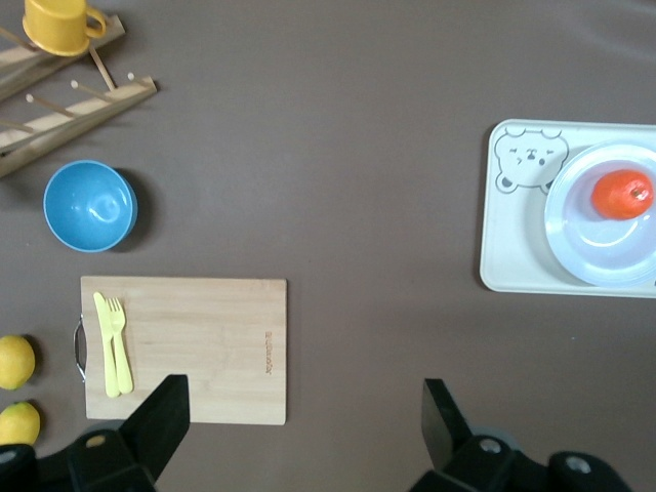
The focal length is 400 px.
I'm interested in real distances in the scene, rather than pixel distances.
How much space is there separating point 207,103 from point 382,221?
1.089 ft

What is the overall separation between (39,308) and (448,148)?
2.333 ft

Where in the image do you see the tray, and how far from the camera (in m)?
(511, 257), 0.624 m

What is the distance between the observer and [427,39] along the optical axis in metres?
0.606

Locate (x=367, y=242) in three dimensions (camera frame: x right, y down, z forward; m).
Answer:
(0.057, -0.013, 0.632)

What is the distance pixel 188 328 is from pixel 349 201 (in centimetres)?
32.8

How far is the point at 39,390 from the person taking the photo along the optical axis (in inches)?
25.95

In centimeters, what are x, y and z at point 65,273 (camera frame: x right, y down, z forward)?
(-43.5, 3.7, 64.3)

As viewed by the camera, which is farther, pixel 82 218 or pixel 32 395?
pixel 32 395

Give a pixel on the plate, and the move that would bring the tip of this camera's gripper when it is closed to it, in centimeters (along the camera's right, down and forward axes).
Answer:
(584, 257), offset (41.1, -5.1, 45.8)

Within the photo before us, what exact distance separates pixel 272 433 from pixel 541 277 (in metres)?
0.504

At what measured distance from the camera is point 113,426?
0.654 meters

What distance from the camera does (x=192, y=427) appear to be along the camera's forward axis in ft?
2.155

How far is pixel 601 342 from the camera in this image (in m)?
0.634

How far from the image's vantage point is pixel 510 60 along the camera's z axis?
23.88 inches

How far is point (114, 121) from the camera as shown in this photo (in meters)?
0.624

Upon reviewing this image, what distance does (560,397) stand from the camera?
2.104 ft
